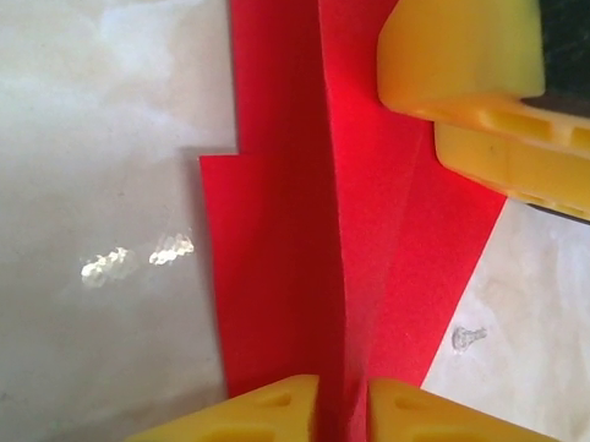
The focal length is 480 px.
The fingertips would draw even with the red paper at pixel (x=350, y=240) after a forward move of 0.9 inches.
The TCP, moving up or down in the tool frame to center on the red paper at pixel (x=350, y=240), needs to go 0.9 inches up.
